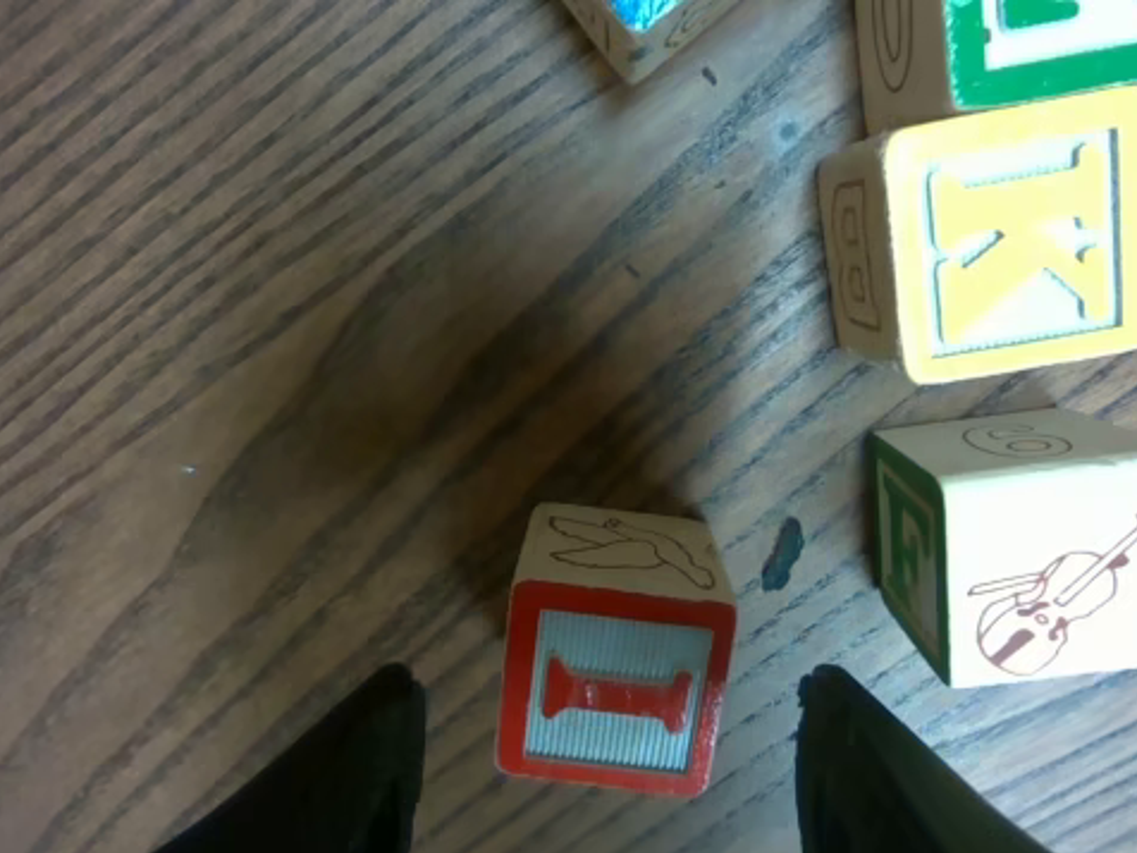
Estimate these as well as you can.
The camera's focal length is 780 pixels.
Would a robot that believes the red-printed block @ x=622, y=620 is further left than the pale wooden block @ x=1035, y=500 in this view be mistaken? No.
If the camera were pointing due north, would the red-printed block @ x=622, y=620 be east or west of the pale wooden block @ x=1035, y=500? West.
